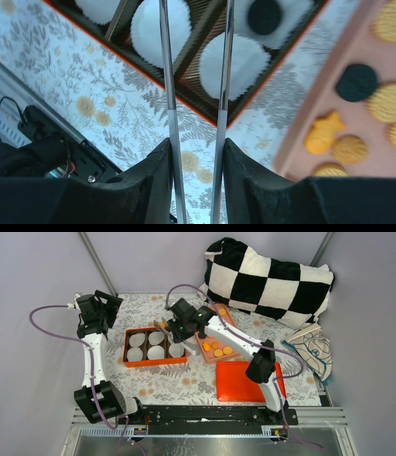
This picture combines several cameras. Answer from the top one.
What's the minimum gripper opening that fits around the black disc @ 357,82?
=> around 42 millimetres
Straight-line distance, the black cookie @ 263,16 to the pink tray @ 373,138?
=> around 216 millimetres
